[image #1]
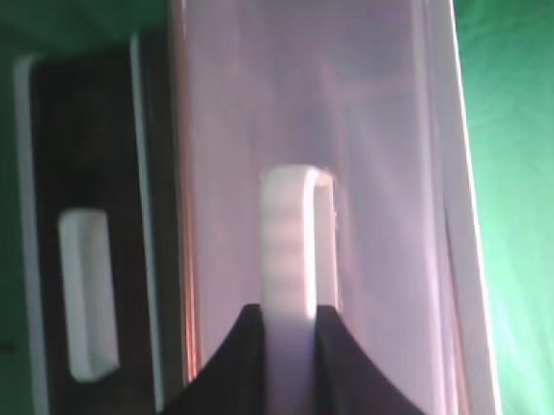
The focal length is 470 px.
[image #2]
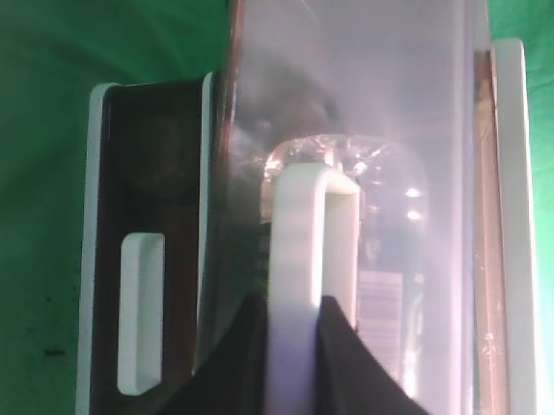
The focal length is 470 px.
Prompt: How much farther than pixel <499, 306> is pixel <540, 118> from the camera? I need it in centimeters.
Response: 19.8 cm

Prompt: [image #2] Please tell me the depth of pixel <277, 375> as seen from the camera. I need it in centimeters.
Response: 10.0 cm

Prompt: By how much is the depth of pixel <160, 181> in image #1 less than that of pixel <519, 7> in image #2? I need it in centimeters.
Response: 17.9 cm

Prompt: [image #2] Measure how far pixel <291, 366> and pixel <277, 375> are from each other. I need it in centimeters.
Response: 0.3 cm

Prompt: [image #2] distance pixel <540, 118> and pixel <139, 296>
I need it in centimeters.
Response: 40.3 cm

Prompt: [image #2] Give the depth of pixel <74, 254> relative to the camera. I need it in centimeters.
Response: 32.8 cm

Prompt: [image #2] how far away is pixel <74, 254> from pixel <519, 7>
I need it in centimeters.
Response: 47.2 cm

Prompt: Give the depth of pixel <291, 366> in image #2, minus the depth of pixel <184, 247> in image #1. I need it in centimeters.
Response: -18.6 cm

